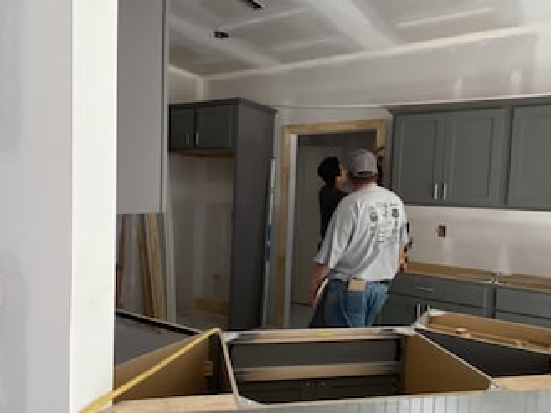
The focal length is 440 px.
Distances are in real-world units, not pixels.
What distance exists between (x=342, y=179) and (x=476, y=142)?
1042 mm

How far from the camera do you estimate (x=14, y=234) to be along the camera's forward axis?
116 cm

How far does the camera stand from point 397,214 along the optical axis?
2629mm

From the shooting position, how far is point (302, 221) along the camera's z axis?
584 cm

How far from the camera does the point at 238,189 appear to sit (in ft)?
13.7

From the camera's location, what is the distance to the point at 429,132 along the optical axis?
3470 mm

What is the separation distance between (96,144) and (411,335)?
1226mm

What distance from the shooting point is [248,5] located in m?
3.08

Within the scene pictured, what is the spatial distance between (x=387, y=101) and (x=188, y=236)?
2.64m

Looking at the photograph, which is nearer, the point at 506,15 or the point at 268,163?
the point at 506,15

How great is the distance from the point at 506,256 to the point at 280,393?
8.56 ft

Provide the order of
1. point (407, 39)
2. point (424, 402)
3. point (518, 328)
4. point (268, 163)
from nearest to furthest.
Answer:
1. point (424, 402)
2. point (518, 328)
3. point (407, 39)
4. point (268, 163)

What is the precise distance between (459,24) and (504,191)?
4.22 feet

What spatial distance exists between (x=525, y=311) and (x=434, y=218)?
1.05 m

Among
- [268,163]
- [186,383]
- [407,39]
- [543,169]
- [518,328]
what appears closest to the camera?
[186,383]

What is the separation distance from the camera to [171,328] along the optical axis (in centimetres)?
179

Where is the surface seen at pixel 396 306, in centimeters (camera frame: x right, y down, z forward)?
(93, 78, 338)

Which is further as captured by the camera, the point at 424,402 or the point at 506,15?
the point at 506,15

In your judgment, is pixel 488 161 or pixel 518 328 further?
pixel 488 161

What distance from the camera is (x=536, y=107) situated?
10.0 feet

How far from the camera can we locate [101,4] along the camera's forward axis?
1032 mm

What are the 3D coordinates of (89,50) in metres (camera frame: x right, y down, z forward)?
(-0.43, -0.36, 1.02)

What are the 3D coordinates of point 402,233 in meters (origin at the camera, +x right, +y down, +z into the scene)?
(0.79, 0.17, 2.75)
